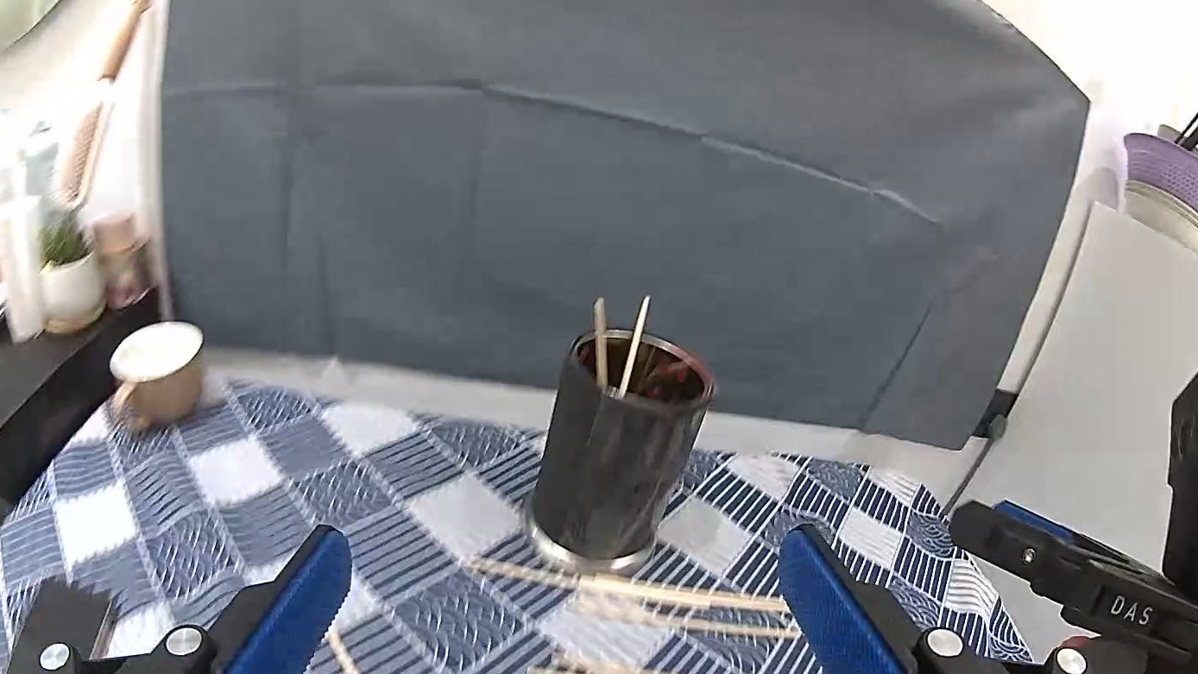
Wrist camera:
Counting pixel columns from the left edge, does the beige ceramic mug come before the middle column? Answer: Yes.
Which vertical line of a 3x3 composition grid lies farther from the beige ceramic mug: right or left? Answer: Right.
